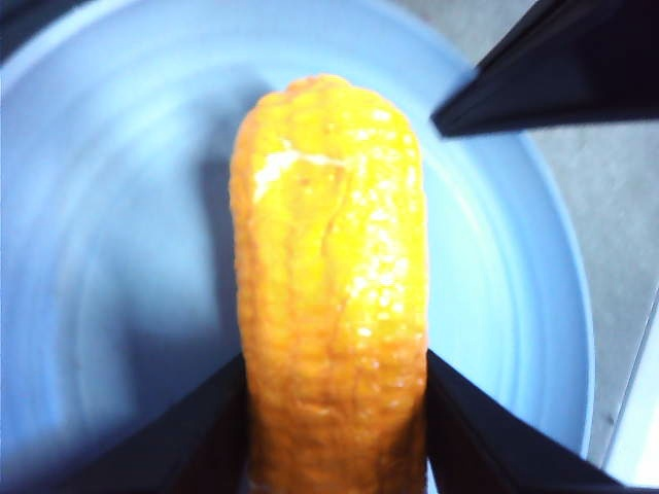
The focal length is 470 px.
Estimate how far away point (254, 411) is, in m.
0.099
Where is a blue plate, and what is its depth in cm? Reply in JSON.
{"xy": [127, 100], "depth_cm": 13.2}
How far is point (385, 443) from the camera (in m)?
0.092
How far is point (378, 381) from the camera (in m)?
0.092
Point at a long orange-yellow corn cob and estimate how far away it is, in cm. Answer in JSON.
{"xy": [327, 201], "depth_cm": 9.6}
